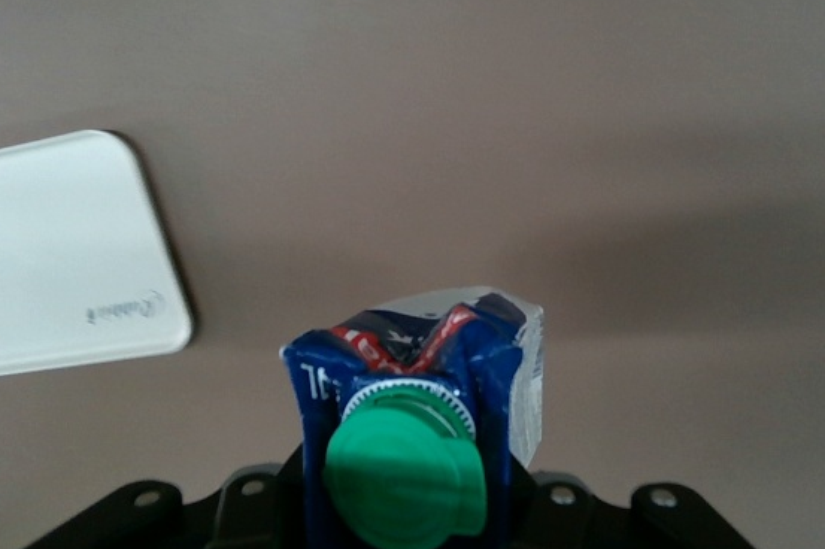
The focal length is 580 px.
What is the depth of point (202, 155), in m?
0.51
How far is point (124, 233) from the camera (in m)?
0.54
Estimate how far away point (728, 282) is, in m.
0.49
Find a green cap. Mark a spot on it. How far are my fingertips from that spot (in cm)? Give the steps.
Where the fingertips would meet: at (411, 443), depth: about 16.4 cm
Green cap: at (405, 478), depth: about 11.1 cm
Forward = object depth - fingertip depth = 11.1 - 16.4 = -5.3 cm
Right of the fingertips: about 0.2 cm
Down from the fingertips: about -1.2 cm
Straight-line distance = sqrt(forward^2 + right^2 + down^2) = sqrt((-5.3)^2 + 0.2^2 + (-1.2)^2) = 5.4 cm
